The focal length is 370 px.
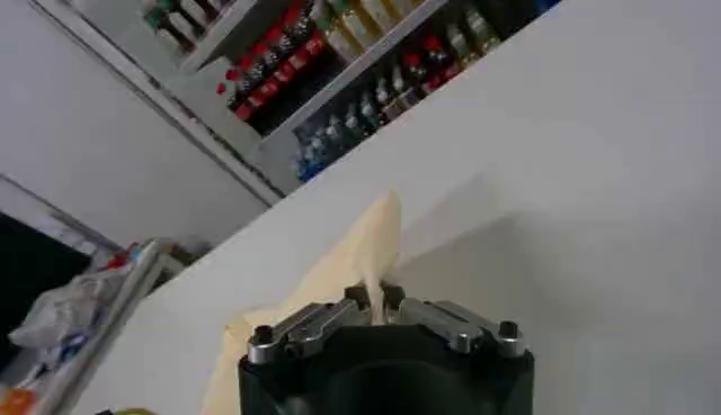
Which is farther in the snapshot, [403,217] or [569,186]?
[403,217]

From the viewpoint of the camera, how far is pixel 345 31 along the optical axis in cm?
113.5

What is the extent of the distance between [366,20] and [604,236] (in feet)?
3.594

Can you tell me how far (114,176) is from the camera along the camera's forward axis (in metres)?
2.351

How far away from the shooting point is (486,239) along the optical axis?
264 millimetres

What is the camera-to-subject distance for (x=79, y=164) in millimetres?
2320

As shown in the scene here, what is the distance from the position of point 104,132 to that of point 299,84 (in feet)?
5.126

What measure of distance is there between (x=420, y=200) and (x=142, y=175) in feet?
8.056

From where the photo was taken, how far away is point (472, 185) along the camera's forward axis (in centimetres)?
31.2

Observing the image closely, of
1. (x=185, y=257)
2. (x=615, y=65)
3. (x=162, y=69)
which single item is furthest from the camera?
(x=185, y=257)

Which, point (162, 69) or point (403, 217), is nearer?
point (403, 217)

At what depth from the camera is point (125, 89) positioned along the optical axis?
196.3 cm

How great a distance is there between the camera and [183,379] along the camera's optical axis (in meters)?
0.445

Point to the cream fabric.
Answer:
[339,271]

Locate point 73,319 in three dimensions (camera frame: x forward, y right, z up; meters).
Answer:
(0.968, -0.765, -0.275)

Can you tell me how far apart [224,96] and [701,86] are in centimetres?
134.3

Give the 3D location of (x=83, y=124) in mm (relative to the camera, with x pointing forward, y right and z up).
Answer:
(2125, -1620, 518)

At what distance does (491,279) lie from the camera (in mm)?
240
